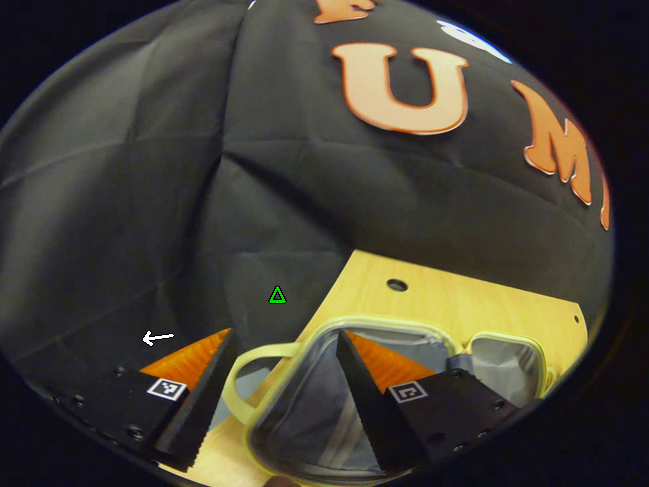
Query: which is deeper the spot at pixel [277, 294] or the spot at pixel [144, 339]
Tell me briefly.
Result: Looks like the spot at pixel [277, 294].
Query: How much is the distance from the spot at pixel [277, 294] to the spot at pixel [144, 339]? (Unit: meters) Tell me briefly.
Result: approx 0.454 meters
